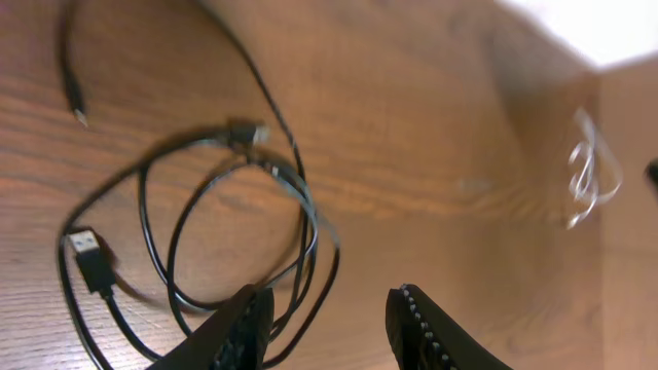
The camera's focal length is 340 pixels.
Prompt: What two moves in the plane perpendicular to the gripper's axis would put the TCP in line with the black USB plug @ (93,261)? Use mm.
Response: It's 157 millimetres left and 69 millimetres down.

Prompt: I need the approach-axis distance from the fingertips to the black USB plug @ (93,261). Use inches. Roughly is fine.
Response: Roughly 4 inches.

